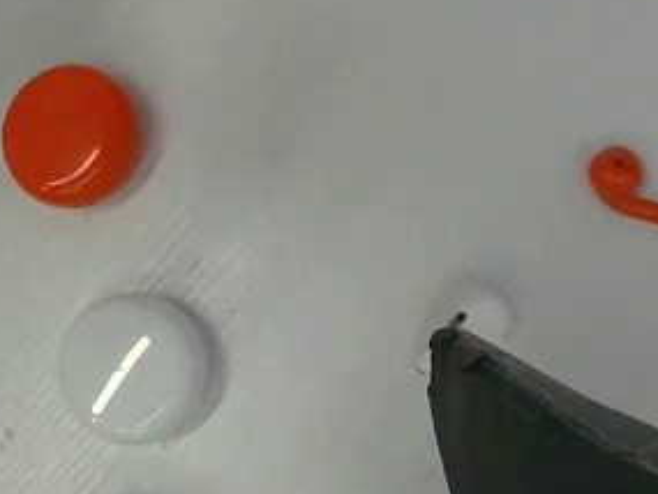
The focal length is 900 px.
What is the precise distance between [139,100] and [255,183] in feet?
0.168

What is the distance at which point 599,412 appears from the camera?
0.113m

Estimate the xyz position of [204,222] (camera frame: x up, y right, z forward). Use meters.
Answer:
(0.008, -0.042, 0.300)

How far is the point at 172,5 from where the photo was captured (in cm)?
31.0

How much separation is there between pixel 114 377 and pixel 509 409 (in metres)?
0.184

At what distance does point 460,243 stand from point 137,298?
0.341ft

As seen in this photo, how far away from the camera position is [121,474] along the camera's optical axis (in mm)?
294

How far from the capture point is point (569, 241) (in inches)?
11.27

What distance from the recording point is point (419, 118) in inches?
11.63

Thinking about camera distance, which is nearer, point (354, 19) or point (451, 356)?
point (451, 356)

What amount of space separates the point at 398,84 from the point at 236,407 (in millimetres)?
117

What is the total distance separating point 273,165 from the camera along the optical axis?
0.983ft

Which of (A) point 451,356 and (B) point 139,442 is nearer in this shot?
(A) point 451,356

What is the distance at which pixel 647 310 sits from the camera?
28.1 cm

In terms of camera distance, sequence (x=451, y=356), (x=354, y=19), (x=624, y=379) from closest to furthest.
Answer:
(x=451, y=356)
(x=624, y=379)
(x=354, y=19)

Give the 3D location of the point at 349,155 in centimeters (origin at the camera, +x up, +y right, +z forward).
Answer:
(3.0, 0.6, 29.7)

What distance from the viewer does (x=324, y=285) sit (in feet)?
0.962

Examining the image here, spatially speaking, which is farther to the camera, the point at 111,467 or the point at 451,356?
the point at 111,467

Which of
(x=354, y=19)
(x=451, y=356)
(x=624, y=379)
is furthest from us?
(x=354, y=19)

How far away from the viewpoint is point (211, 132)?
0.303m

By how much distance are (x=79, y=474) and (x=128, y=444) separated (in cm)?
2.8

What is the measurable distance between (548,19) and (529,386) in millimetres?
200

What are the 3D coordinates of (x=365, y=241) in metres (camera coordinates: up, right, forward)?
(0.002, 0.011, 0.293)
